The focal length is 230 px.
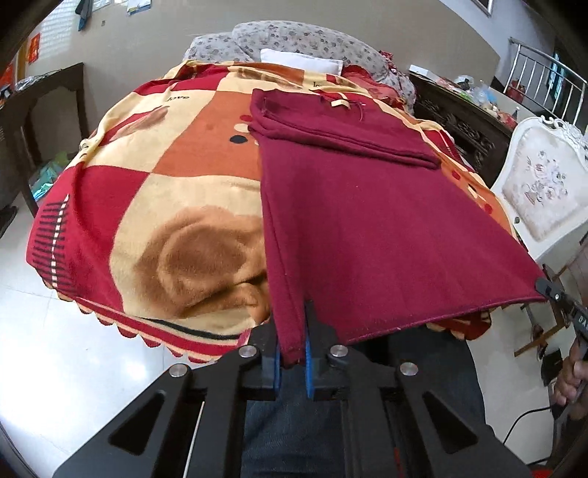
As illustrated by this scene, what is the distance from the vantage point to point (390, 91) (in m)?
0.932

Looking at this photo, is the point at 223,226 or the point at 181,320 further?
the point at 223,226

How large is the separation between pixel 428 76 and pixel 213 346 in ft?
6.110

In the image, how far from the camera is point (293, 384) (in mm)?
153

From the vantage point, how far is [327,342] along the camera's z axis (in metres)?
0.083

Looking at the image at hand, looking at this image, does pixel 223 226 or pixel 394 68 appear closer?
pixel 223 226

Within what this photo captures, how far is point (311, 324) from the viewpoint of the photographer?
9.6 centimetres

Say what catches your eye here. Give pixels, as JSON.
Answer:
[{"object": "small cream tag", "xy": [340, 102]}, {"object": "dark red knitted garment", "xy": [368, 220]}]

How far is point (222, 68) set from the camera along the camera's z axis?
1.637 feet

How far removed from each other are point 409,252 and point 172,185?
247mm

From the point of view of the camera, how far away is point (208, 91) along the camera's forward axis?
0.404 metres

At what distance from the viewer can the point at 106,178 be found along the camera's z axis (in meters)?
0.182

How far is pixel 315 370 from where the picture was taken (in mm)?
70

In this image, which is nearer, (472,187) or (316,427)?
(316,427)

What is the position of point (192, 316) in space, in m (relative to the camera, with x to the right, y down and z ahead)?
(-0.076, 0.051, 0.153)

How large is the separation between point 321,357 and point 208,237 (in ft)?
0.470

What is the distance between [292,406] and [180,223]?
0.179 meters

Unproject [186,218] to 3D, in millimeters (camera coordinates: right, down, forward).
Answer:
(-97, -26, 189)
